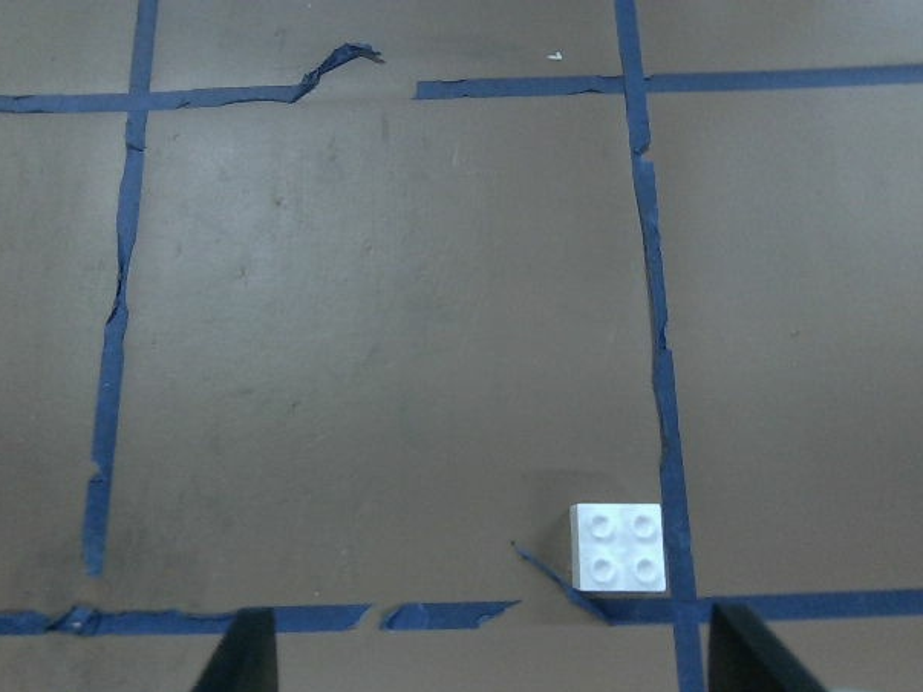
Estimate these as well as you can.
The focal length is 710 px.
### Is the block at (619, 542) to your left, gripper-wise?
no

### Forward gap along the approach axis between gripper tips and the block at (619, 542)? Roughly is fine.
11 cm

